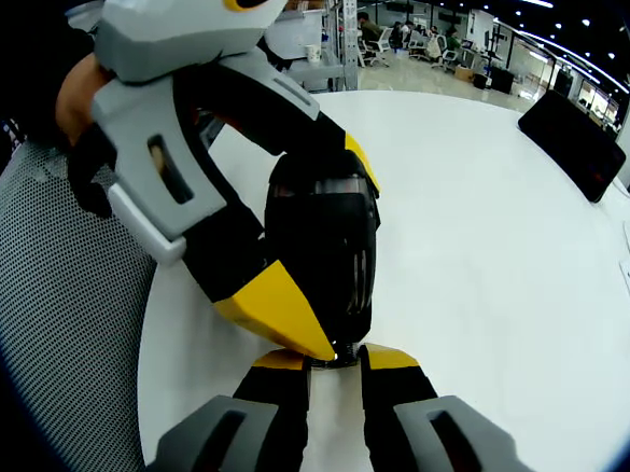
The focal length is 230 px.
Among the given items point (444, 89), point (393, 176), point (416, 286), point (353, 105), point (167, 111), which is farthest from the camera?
point (444, 89)

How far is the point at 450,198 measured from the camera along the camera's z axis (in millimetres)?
181

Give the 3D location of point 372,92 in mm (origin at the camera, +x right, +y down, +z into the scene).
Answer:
(105, -276, 366)

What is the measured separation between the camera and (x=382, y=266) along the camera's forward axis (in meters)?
0.15

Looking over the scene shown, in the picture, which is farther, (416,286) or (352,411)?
(416,286)

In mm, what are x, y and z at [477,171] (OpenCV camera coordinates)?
(181, -73, 202)

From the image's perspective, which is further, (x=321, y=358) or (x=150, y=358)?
(x=150, y=358)

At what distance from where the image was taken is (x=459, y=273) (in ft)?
0.45

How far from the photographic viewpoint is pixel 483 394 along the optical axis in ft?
0.28

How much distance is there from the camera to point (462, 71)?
8.832 ft

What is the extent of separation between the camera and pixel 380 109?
0.31m

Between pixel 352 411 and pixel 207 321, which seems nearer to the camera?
pixel 352 411

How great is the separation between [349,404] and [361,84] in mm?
3224

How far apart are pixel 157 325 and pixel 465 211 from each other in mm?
275

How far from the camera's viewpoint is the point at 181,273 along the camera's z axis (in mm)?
167

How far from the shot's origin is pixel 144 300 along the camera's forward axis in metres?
0.17

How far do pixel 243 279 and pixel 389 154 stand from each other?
0.22 meters

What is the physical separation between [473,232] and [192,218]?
0.19 meters

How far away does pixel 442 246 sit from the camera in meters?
0.15

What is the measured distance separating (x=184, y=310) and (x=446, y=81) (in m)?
4.26

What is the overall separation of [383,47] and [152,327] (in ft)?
14.64

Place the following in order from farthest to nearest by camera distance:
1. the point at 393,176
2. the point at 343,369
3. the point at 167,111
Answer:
the point at 393,176 > the point at 343,369 > the point at 167,111

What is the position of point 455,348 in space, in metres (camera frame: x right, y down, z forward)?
(0.084, 0.069, 0.108)
